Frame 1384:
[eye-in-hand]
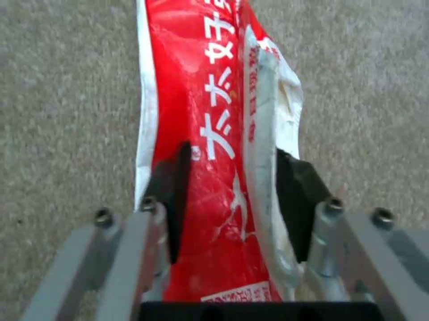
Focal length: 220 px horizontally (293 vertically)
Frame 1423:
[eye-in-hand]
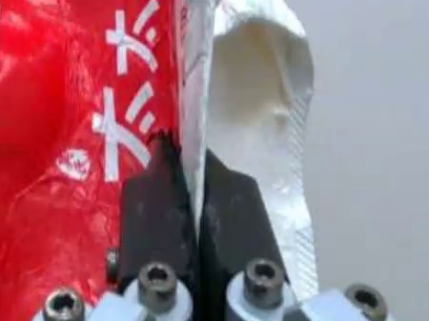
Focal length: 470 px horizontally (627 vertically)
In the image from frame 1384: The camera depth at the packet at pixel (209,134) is 14 cm.
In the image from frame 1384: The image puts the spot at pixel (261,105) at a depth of 11 cm.
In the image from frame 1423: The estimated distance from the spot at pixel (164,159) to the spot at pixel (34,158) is 5 cm.
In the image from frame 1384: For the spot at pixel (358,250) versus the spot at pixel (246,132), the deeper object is the spot at pixel (246,132).
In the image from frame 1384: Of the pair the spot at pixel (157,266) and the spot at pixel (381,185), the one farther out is the spot at pixel (381,185).
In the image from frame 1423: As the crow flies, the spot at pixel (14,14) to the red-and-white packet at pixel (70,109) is 3 cm.
